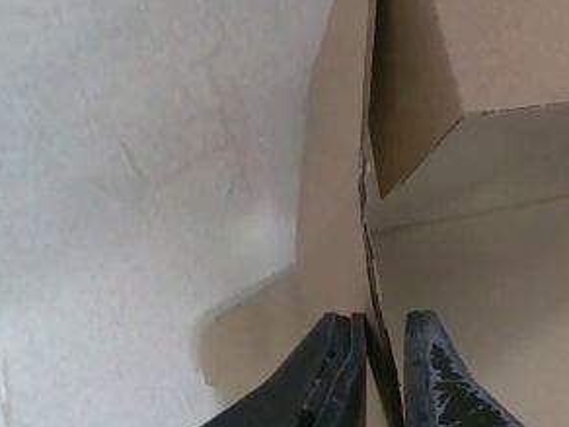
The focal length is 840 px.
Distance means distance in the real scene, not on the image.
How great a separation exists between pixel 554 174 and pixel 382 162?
0.103 m

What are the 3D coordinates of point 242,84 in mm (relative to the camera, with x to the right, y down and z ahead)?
(-11, -35, 235)

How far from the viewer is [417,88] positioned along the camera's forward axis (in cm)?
14.9

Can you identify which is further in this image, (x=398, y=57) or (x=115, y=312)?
(x=115, y=312)

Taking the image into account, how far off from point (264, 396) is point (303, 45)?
0.152 meters

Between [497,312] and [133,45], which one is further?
[497,312]

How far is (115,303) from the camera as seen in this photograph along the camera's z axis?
0.768ft

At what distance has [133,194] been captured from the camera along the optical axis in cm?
23.2

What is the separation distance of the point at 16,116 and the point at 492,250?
0.137m

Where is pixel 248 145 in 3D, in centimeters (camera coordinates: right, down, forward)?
(-0.9, -1.9, 23.7)

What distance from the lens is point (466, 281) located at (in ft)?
0.813

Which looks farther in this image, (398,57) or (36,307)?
(36,307)

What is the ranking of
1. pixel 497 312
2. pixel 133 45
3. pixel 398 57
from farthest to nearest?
1. pixel 497 312
2. pixel 133 45
3. pixel 398 57

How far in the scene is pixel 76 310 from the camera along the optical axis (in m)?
0.232

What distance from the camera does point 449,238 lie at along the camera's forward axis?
247mm

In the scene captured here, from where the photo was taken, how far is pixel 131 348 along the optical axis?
0.236 m

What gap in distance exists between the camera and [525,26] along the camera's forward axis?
13.9 cm

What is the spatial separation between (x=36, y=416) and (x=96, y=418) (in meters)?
0.015

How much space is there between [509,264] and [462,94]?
12.9 centimetres

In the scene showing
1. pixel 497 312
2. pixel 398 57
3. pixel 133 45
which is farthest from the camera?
pixel 497 312

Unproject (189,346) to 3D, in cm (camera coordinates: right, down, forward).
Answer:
(-2.5, 3.6, 24.0)

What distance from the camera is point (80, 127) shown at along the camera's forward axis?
0.746 ft

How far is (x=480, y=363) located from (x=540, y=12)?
136 mm
